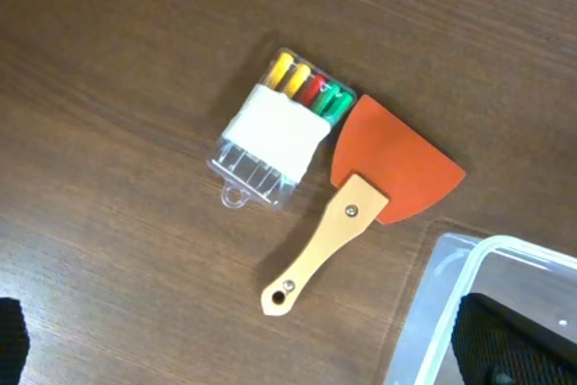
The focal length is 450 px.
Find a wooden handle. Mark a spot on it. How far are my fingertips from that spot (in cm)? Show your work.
Where the fingertips would meet: pixel (239, 320), depth ≈ 9.5 cm
Wooden handle: pixel (358, 201), depth ≈ 34.8 cm
Forward = object depth − fingertip depth = 34.8 − 9.5 = 25.3 cm
Right of the fingertips ≈ 8.9 cm
Down from the fingertips ≈ -0.2 cm
Straight-line distance = √(forward² + right² + down²) = √(25.3² + 8.9² + (-0.2)²) = 26.8 cm
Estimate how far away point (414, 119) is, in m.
0.360
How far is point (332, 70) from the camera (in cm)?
36.8
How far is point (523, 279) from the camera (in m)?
0.349
